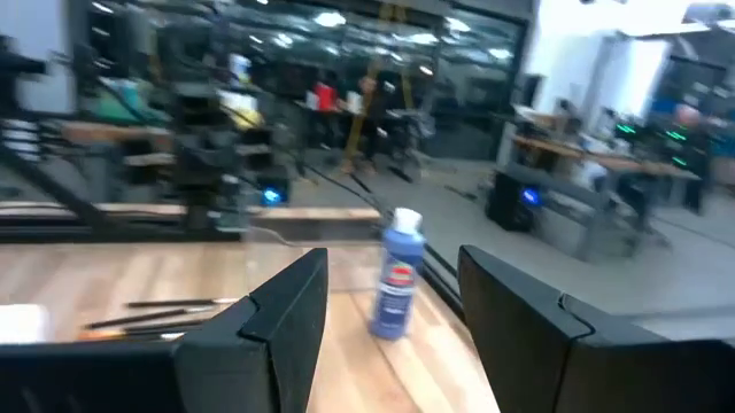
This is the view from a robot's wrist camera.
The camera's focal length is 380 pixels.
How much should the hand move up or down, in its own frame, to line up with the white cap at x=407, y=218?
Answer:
Down 4.5 inches
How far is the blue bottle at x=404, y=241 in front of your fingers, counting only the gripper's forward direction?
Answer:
11.5 inches
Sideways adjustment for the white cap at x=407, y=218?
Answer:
Right 1.4 inches
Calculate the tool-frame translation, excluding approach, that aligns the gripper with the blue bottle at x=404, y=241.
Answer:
Right 1.3 inches, then down 5.4 inches
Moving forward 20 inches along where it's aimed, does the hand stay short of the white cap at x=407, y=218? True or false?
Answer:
False
